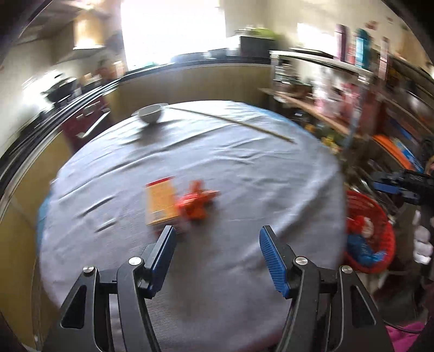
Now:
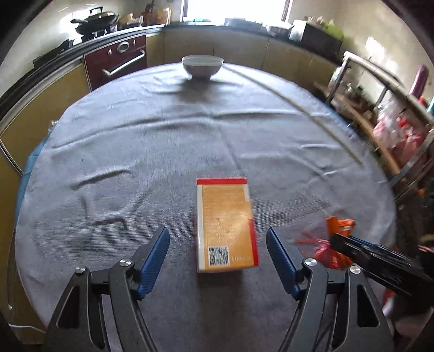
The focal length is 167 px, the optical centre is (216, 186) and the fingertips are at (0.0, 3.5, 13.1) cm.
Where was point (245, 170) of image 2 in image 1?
[185, 176]
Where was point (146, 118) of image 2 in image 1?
[119, 163]
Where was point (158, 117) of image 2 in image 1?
[127, 161]
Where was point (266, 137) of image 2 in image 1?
[200, 151]
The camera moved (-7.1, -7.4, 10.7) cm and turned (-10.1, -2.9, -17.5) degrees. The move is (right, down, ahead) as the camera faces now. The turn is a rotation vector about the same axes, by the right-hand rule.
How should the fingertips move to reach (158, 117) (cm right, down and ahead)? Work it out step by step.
Same point in image 1: (127, 161)
Lens distortion: too large to triangulate
Depth by eye ≈ 27.6 cm
Right of the camera ≈ -10.7 cm
Down from the camera ≈ -12.6 cm
Offset = (right, down, depth) − fingertips = (-10.7, -12.6, 27.6) − (0.0, 3.5, 13.1) = (-10.7, -16.1, 14.5) cm
Would closing now pinch that exact spot? no
